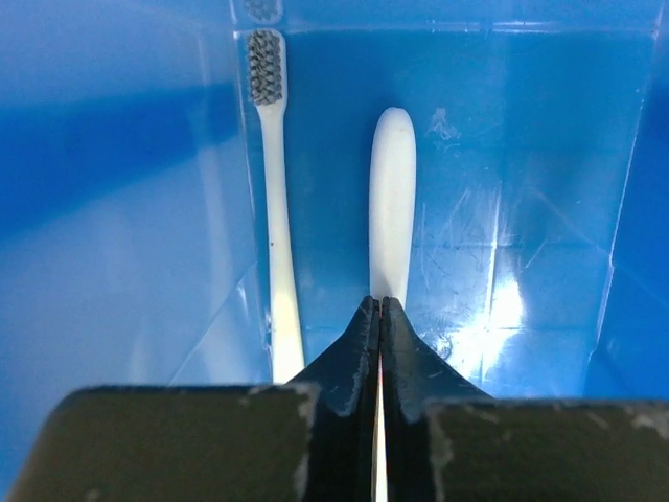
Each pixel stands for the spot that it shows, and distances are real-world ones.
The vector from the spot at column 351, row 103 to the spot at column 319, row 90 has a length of 0.011m.
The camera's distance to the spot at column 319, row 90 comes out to 0.140m.
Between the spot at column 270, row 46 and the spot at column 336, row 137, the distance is 0.032m.
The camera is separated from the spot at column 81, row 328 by 0.081m.
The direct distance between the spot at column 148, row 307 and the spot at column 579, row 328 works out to 0.146m.
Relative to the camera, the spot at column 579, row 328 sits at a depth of 0.162m.
